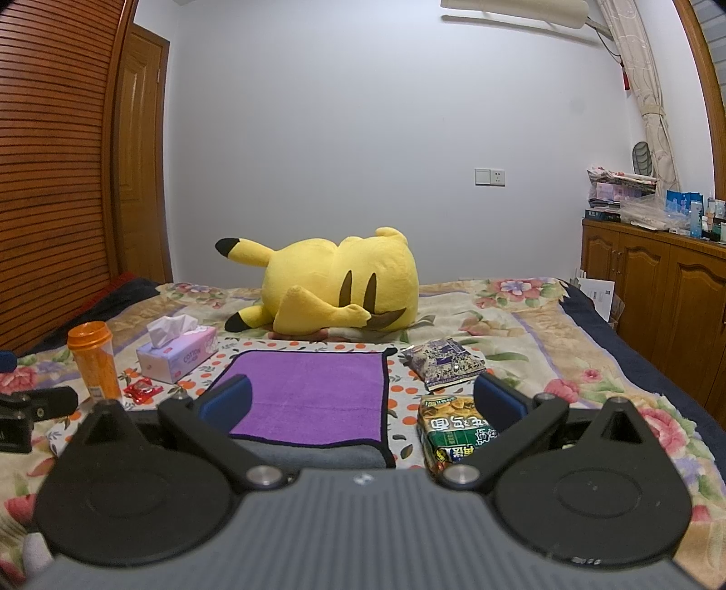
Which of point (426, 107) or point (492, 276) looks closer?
point (426, 107)

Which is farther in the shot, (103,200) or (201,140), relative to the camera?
(201,140)

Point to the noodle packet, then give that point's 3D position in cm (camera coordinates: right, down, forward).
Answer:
(454, 431), at (10.1, 15.1, 35.0)

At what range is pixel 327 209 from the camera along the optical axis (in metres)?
1.812

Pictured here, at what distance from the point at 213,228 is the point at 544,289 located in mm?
1827

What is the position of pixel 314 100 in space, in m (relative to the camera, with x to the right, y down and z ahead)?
(-0.281, -1.113, 1.645)

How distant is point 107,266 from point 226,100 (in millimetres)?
1352

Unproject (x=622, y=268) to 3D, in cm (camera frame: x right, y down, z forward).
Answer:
(123.6, -14.1, 126.2)

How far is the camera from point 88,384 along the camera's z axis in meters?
0.385

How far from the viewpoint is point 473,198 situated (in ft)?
5.593

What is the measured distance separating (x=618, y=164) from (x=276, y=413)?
2203mm

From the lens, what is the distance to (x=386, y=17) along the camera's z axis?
1453 mm

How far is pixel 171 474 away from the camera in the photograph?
0.162ft

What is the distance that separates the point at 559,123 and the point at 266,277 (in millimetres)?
1807

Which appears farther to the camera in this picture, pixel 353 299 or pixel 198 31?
pixel 198 31

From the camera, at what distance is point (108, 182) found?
2.773ft

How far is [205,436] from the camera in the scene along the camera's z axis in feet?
0.218

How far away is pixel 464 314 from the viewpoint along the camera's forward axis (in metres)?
0.886
